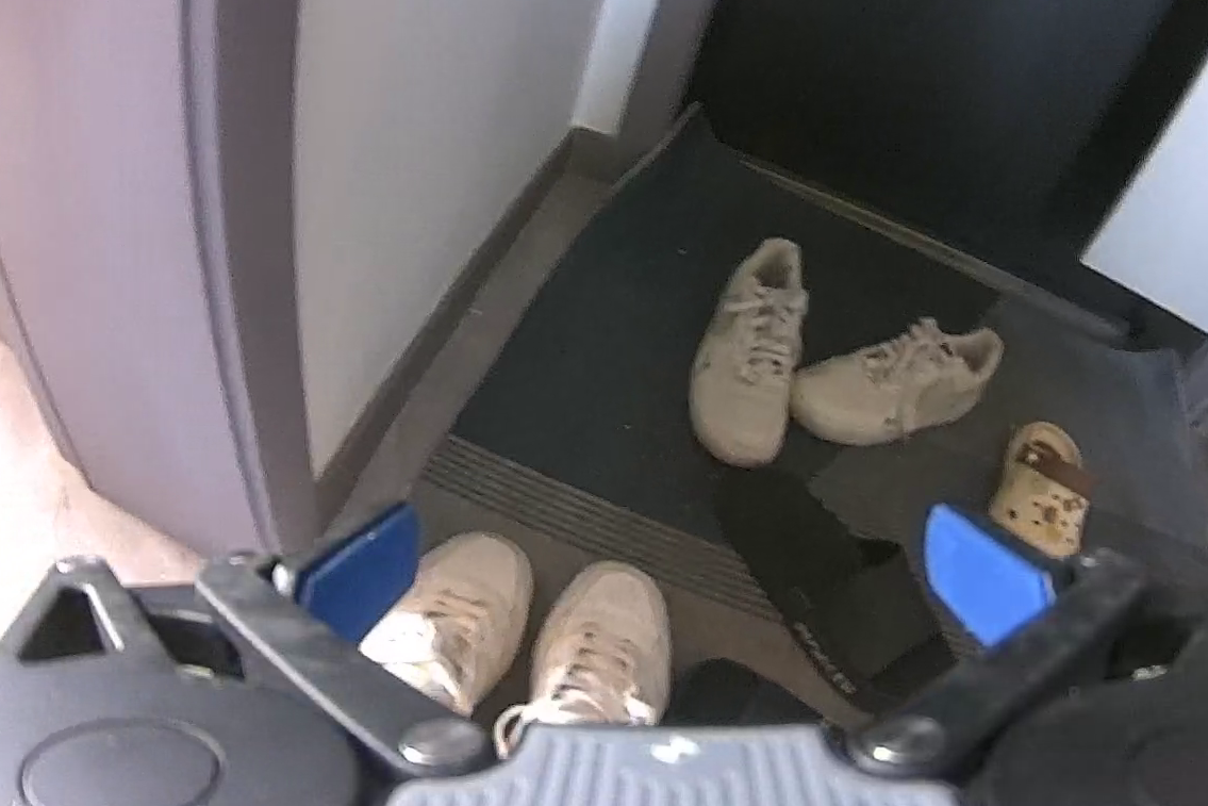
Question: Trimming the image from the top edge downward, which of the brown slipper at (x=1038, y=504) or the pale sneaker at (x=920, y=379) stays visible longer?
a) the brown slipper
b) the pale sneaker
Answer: a

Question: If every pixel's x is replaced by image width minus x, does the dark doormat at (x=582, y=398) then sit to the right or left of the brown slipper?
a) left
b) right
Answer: b

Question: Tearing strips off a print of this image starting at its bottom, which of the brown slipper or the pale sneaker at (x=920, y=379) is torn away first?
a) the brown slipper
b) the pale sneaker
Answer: a

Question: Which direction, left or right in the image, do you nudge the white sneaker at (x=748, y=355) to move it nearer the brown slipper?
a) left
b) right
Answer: b

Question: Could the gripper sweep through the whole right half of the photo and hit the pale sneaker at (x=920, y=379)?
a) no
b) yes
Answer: b

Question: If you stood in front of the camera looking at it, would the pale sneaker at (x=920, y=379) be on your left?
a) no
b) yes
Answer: b

